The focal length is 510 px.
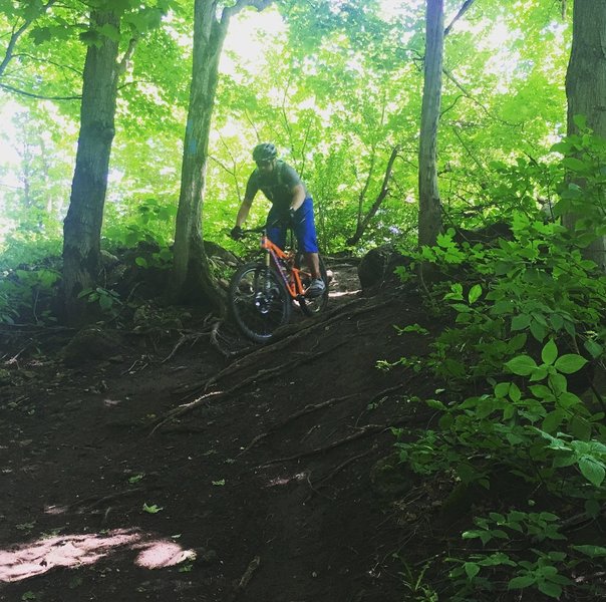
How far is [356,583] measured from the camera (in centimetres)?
228

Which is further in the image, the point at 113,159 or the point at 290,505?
the point at 113,159

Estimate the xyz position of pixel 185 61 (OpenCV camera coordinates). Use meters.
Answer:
(-2.86, -5.80, 12.39)

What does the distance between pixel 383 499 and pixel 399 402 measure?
3.54 ft

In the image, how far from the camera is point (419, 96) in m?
11.3

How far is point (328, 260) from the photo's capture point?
12.1 metres

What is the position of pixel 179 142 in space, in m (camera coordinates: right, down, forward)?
(-4.74, -6.04, 19.53)

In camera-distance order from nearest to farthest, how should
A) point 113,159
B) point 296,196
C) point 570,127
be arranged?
point 570,127, point 296,196, point 113,159

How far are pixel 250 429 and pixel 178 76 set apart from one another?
33.2 feet

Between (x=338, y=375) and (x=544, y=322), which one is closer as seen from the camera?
(x=544, y=322)

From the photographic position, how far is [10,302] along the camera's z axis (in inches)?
287

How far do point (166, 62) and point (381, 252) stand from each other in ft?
24.4

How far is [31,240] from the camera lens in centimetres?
1084

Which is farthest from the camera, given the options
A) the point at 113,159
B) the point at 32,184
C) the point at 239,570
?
the point at 32,184

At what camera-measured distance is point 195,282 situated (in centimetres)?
761

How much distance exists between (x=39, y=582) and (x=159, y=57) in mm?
11646

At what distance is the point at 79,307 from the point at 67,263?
2.20 ft

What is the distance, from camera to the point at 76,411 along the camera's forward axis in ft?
17.4

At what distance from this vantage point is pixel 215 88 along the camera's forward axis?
7688 mm

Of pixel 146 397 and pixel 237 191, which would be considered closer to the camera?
pixel 146 397

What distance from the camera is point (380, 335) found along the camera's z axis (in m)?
5.29

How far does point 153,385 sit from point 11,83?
11739mm

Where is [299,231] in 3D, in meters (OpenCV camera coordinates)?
(-0.05, -0.95, 6.96)
